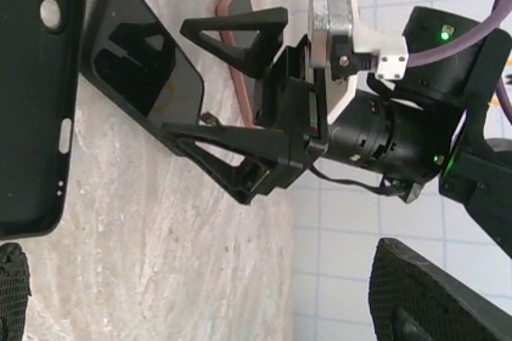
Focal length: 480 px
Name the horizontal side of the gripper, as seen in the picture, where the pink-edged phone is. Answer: right
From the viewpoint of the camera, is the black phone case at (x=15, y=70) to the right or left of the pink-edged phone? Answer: left
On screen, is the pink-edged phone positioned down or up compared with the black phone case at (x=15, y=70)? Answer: up
